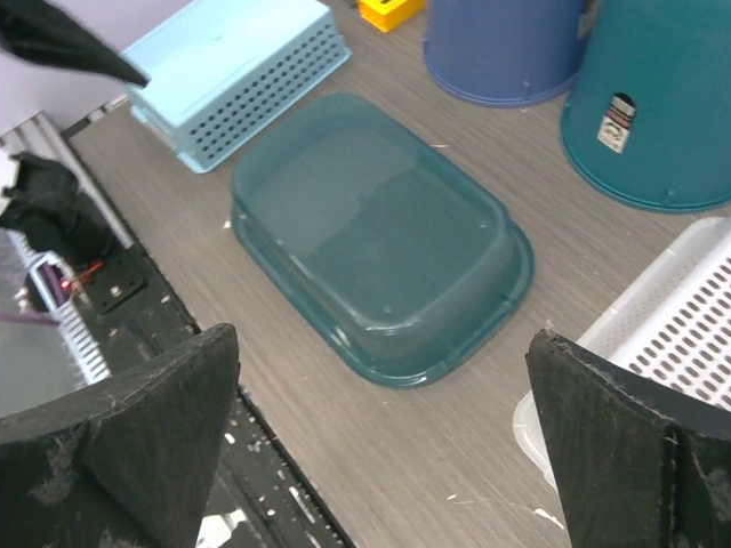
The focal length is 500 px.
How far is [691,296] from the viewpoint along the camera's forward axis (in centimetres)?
39.6

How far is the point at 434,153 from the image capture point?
1.756 ft

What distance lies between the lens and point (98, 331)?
61.3 centimetres

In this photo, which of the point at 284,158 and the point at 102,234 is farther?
the point at 102,234

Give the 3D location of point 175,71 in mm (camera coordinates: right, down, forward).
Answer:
(-252, -270, 672)

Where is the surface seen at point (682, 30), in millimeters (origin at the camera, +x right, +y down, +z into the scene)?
(256, -197, 383)

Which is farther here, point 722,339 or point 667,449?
point 722,339

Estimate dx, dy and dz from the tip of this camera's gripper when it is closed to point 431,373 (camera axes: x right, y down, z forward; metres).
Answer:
(0.063, 0.083, 0.356)

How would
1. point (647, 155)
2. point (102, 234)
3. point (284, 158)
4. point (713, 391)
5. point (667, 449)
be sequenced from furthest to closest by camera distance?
point (102, 234) → point (284, 158) → point (647, 155) → point (713, 391) → point (667, 449)

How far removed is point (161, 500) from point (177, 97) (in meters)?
0.643

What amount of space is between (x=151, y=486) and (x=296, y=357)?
45.8cm

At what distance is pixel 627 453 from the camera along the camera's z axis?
85 millimetres

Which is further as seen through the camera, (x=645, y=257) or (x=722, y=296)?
(x=645, y=257)

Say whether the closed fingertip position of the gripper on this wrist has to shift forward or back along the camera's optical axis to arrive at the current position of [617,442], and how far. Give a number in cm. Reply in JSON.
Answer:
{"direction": "back", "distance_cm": 6.0}

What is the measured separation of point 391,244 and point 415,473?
0.224 metres

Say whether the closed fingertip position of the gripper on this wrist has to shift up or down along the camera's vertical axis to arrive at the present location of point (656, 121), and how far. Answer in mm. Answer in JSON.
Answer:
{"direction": "up", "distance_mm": 167}

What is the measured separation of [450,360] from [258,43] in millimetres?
484

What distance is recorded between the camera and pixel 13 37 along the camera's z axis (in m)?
0.318

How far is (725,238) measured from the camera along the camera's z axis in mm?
418

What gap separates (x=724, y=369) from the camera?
14.54 inches

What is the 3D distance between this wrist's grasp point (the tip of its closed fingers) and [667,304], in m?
0.354

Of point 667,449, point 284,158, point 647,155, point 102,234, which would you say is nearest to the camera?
point 667,449

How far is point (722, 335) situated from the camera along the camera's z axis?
0.378 metres

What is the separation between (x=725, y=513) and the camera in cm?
6.0

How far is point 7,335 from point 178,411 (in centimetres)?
66.9

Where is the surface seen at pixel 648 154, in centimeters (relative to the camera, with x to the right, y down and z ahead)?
(29.2, -12.3, 49.2)

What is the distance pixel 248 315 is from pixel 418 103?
366mm
